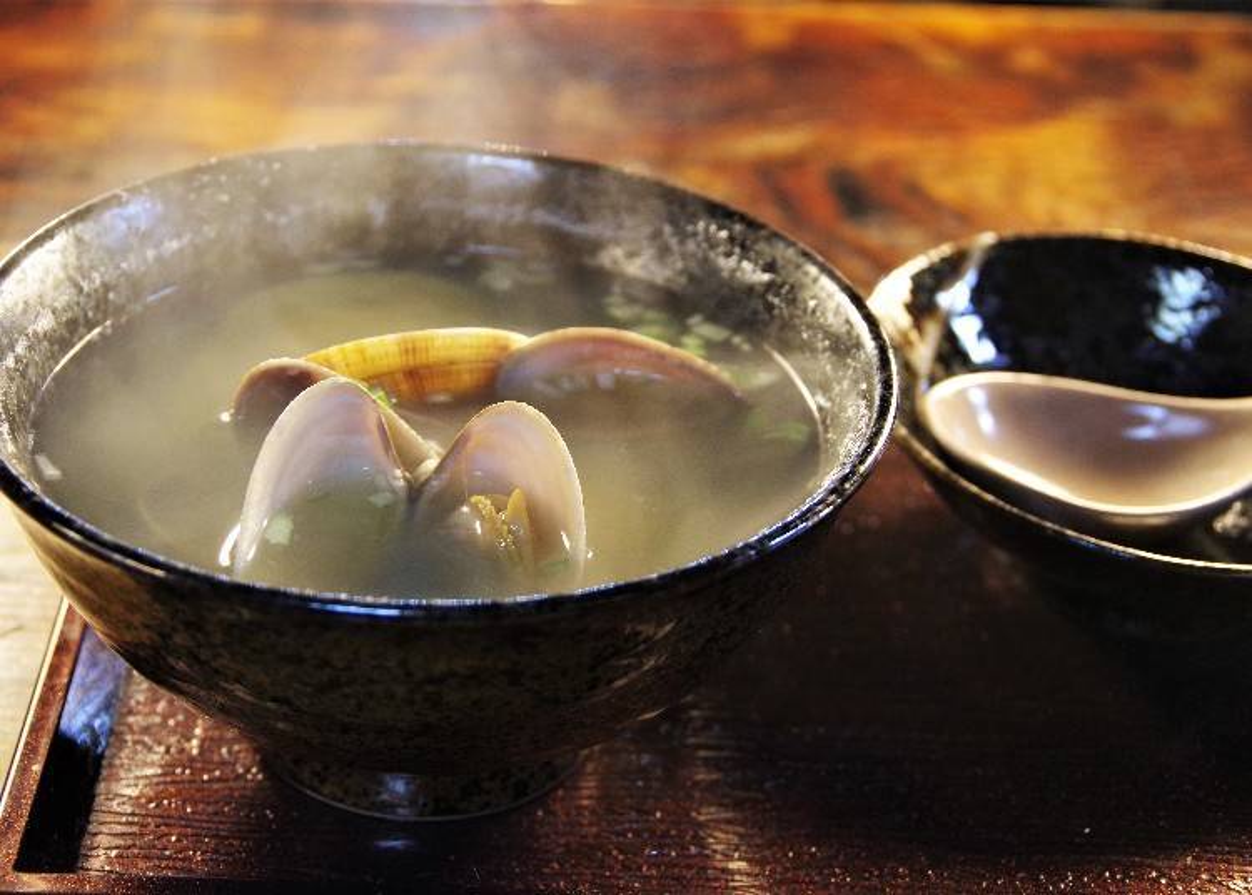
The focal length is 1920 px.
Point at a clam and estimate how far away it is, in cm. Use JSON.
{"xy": [503, 373], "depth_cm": 30.9}
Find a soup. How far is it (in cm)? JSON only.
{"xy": [615, 446], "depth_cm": 30.7}
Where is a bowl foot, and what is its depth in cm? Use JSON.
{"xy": [423, 787], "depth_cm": 27.5}
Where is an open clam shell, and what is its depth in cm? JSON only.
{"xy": [611, 376], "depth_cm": 31.1}
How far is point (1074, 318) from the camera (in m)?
0.373
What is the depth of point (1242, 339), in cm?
36.4
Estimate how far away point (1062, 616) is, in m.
0.320
